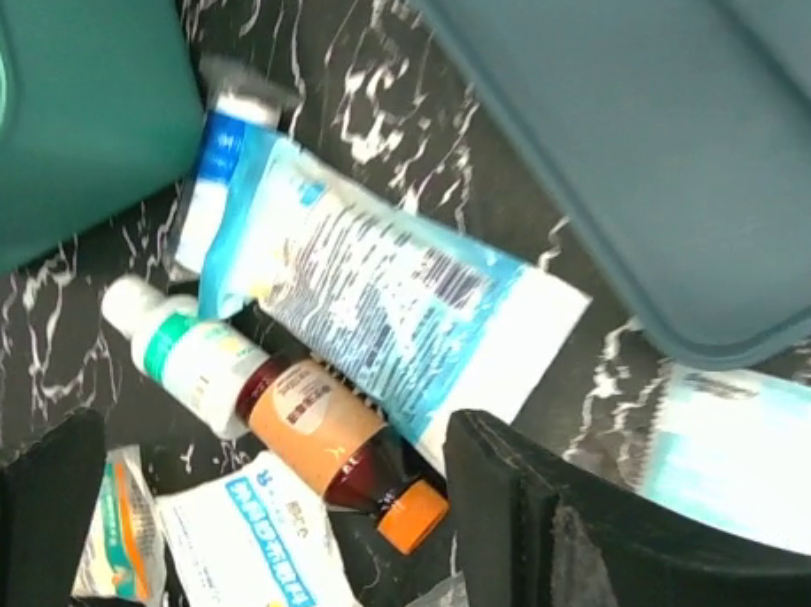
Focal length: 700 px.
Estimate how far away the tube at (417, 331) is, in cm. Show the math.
Physical size: about 15.7 cm
Edge pixels: (218, 228), (531, 391)
Size in pixels = sqrt((531 - 218)^2 + (391 - 228)^2) = 353 px
Distance from the camera = focal length * physical size / size in pixels = 700 * 15.7 / 353 = 31.1 cm
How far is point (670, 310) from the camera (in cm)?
25.4
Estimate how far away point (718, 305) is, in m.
0.25
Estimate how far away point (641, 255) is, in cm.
25.7
